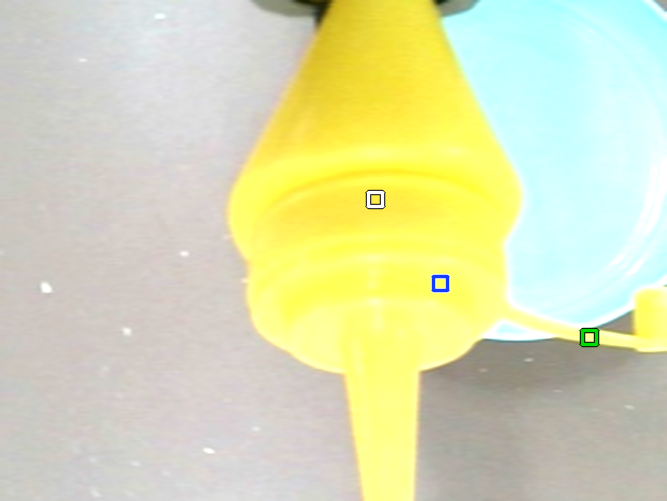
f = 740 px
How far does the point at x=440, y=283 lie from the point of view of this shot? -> about 94 millimeters
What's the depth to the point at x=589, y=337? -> about 322 millimeters
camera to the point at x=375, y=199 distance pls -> about 93 millimeters
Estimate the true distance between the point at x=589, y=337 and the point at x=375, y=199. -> about 256 millimeters
